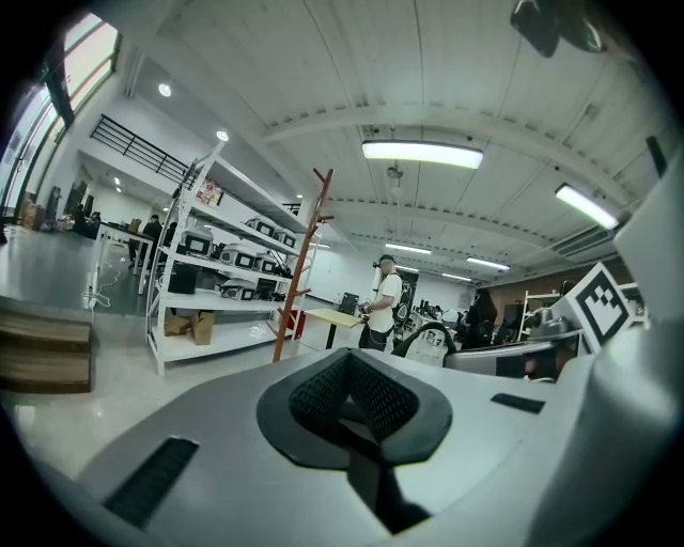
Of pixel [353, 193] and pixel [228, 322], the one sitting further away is pixel [353, 193].
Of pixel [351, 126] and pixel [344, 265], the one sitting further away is pixel [344, 265].
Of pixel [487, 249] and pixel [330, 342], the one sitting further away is pixel [487, 249].
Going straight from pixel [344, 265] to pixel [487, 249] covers 14.7 feet.
